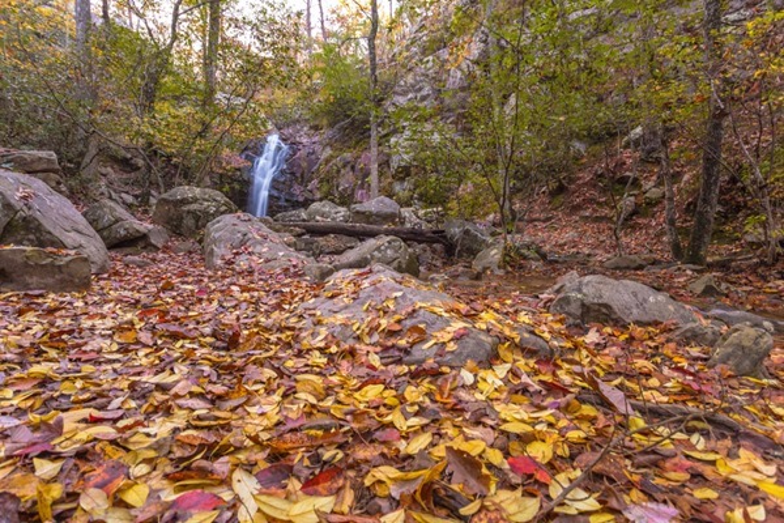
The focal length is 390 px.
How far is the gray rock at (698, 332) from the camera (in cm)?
298.4
